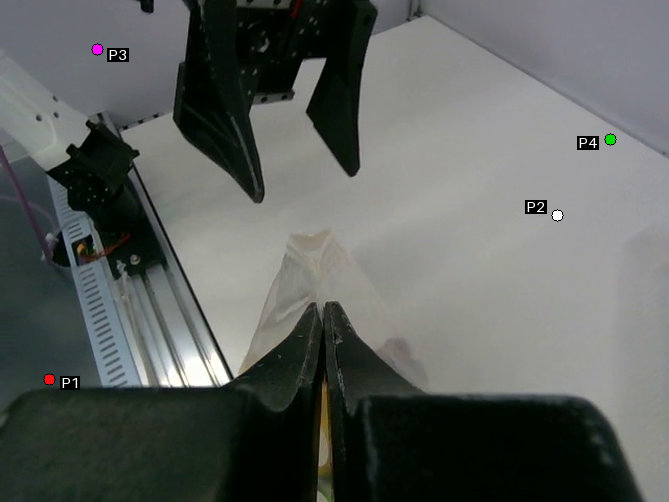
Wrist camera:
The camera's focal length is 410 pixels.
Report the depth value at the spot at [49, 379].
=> about 47.2 centimeters
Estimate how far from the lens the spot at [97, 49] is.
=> about 69.2 centimeters
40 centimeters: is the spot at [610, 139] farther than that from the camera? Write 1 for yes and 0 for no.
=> 1
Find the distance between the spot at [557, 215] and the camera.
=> about 56.8 centimeters
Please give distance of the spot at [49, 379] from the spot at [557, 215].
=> about 68.1 centimeters
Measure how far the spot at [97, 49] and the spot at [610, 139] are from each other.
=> about 86.7 centimeters
